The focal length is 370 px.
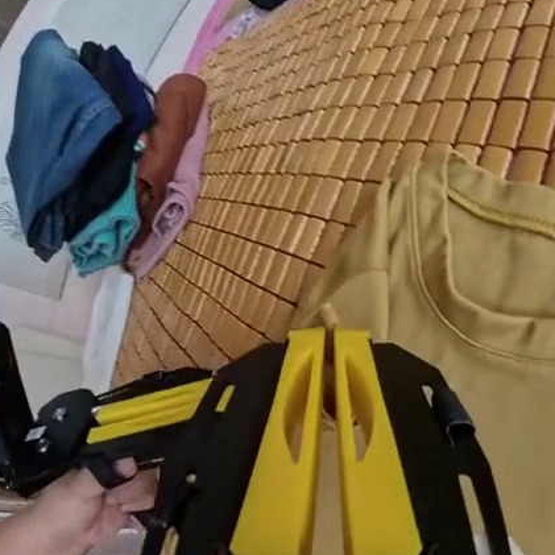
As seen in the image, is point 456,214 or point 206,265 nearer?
point 456,214

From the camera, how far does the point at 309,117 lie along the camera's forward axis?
0.401 metres

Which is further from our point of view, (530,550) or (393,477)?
(530,550)

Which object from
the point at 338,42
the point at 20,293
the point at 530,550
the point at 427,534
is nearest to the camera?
the point at 427,534

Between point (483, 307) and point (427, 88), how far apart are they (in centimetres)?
19.9

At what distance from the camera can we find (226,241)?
1.502ft

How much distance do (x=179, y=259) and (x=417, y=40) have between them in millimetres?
443

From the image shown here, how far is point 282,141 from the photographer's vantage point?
432 millimetres

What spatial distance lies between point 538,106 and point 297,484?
10.02 inches

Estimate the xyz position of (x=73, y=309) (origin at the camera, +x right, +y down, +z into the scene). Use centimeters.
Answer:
(-65.1, 8.2, 109.1)

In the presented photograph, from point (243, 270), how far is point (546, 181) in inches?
11.82

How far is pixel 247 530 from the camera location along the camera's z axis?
57mm

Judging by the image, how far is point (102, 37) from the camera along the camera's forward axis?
3.077 ft

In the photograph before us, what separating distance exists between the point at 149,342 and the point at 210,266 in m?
0.200

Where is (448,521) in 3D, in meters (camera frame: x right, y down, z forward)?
(0.031, 0.044, 0.053)

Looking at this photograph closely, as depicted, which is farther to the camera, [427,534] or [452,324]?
[452,324]

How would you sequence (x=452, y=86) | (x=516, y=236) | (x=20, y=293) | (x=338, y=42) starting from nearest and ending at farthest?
(x=516, y=236), (x=452, y=86), (x=338, y=42), (x=20, y=293)

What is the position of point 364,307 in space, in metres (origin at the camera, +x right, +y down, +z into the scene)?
(0.059, 0.020, 0.248)

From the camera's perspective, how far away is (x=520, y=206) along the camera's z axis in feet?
0.597

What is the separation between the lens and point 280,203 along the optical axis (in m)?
0.388

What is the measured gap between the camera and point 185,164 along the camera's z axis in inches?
24.19

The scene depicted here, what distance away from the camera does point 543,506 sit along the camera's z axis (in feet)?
0.397

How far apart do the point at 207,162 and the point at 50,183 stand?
0.843 ft
